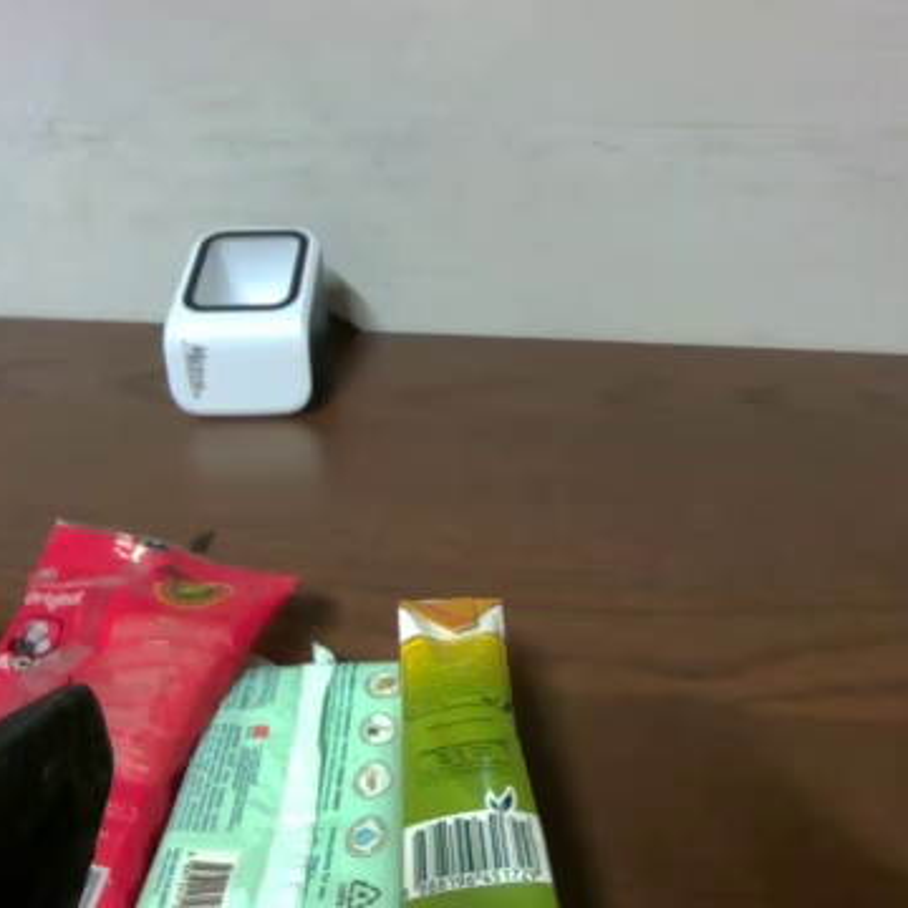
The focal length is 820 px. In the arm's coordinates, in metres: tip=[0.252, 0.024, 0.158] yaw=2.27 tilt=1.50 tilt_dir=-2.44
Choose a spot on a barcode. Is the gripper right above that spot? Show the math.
Barcode: at (470, 848)
Going straight down, the gripper lands: below the picture
Error right in the picture ≈ -0.011 m
Error up in the picture ≈ 0.062 m
Picture right, in the arm's axes = (cos(yaw), sin(yaw)) = (cos(2.27), sin(2.27)) = (-0.644, 0.765)
Picture up, in the arm's axes = (-sin(yaw), cos(yaw)) = (-0.765, -0.644)
Move = error right × picture right + error up × picture up = -0.011 × (-0.644, 0.765) + 0.062 × (-0.765, -0.644) = (-0.040, -0.048) m
New position = tip + move = (0.252, 0.024) + (-0.040, -0.048) = (0.212, -0.024) m
Distance to move = √((-0.040)² + (-0.048)²) = 0.062 m
Lined up (within 0.02 m)? 0.062 ≥ 0.02, so no
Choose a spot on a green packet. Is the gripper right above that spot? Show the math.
Green packet: at (286, 815)
Going straight down, the gripper lands: below the picture
Error right in the picture ≈ -0.069 m
Error up in the picture ≈ 0.098 m
Picture right, in the arm's axes = (cos(yaw), sin(yaw)) = (cos(2.27), sin(2.27)) = (-0.644, 0.765)
Picture up, in the arm's axes = (-sin(yaw), cos(yaw)) = (-0.765, -0.644)
Move = error right × picture right + error up × picture up = -0.069 × (-0.644, 0.765) + 0.098 × (-0.765, -0.644) = (-0.031, -0.116) m
New position = tip + move = (0.252, 0.024) + (-0.031, -0.116) = (0.221, -0.092) m
Distance to move = √((-0.031)² + (-0.116)²) = 0.120 m
Lined up (within 0.02 m)? 0.120 ≥ 0.02, so no
